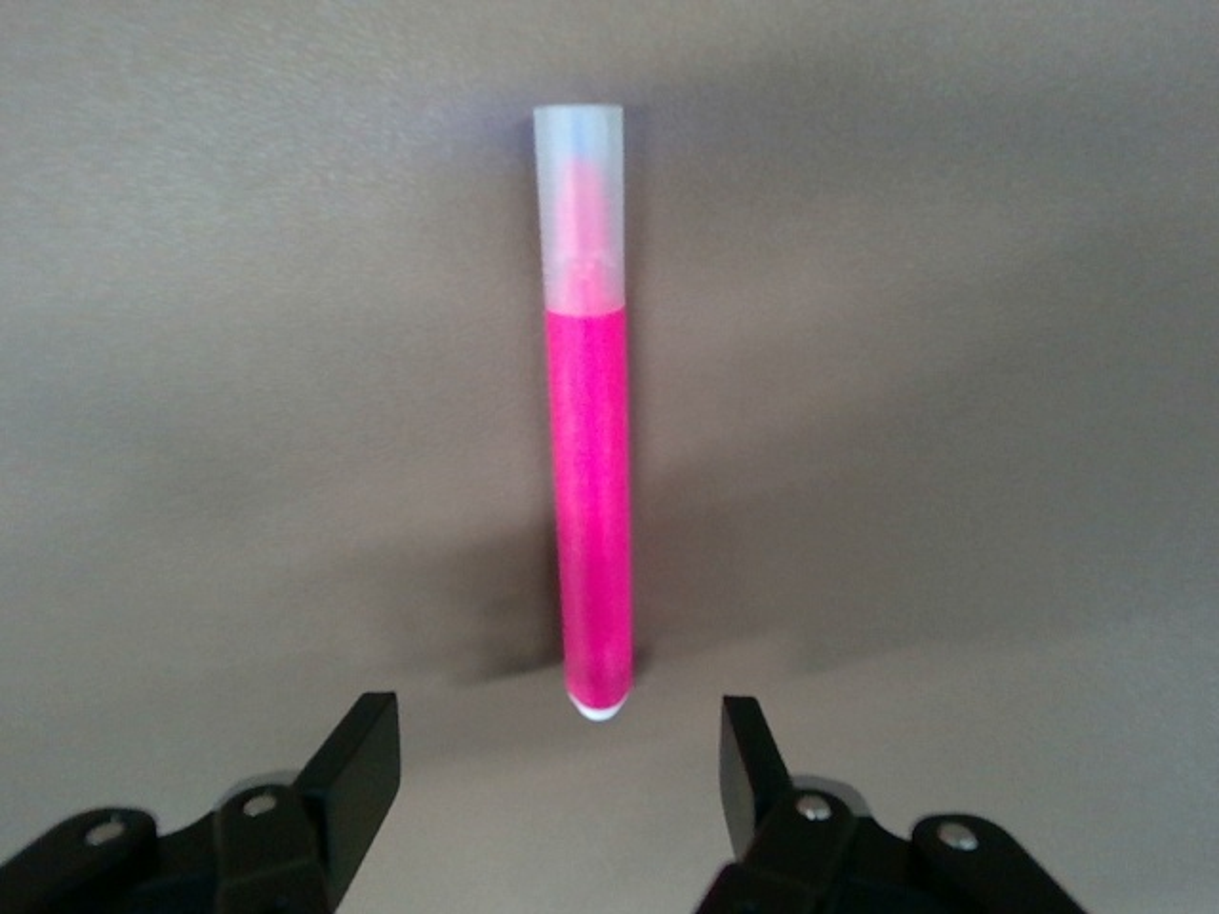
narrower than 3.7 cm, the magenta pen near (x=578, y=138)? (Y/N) Y.
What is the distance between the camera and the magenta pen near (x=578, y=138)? 12.8 cm.
